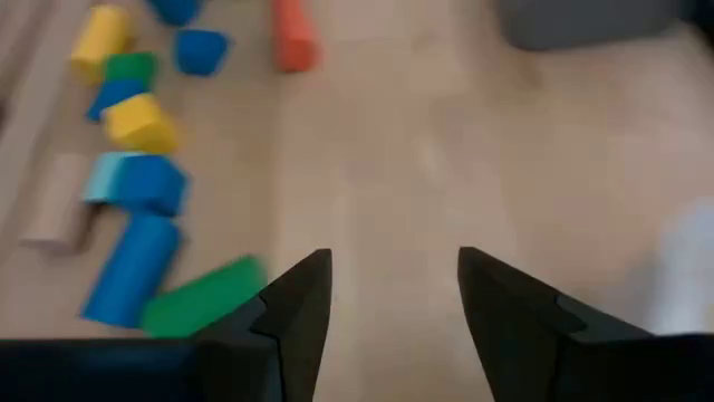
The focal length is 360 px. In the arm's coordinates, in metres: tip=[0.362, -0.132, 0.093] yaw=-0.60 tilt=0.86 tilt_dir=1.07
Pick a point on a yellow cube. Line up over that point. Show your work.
Yellow cube: at (140, 127)
Where the gripper would land: (400, 322)
Gap right in the picture ≈ -0.163 m
Gap up in the picture ≈ 0.118 m
Picture right, in the arm's axes = (cos(yaw), sin(yaw)) = (cos(-0.60), sin(-0.60)) = (0.825, -0.565)
Picture up, in the arm's axes = (-sin(yaw), cos(yaw)) = (0.565, 0.825)
Move = gap right × picture right + gap up × picture up = -0.163 × (0.825, -0.565) + 0.118 × (0.565, 0.825) = (-0.068, 0.189) m
Goal = tip + move = (0.362, -0.132) + (-0.068, 0.189) = (0.294, 0.057) m
Distance to move = √((-0.068)² + 0.189²) = 0.201 m
Lined up before moving (within 0.02 m)? 0.201 ≥ 0.02, so no
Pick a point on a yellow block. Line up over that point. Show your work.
Yellow block: at (105, 38)
Where the gripper would land: (400, 322)
Gap right in the picture ≈ -0.225 m
Gap up in the picture ≈ 0.216 m
Picture right, in the arm's axes = (cos(yaw), sin(yaw)) = (cos(-0.60), sin(-0.60)) = (0.825, -0.565)
Picture up, in the arm's axes = (-sin(yaw), cos(yaw)) = (0.565, 0.825)
Move = gap right × picture right + gap up × picture up = -0.225 × (0.825, -0.565) + 0.216 × (0.565, 0.825) = (-0.064, 0.305) m
Goal = tip + move = (0.362, -0.132) + (-0.064, 0.305) = (0.298, 0.173) m
Distance to move = √((-0.064)² + 0.305²) = 0.312 m
Lined up before moving (within 0.02 m)? 0.312 ≥ 0.02, so no
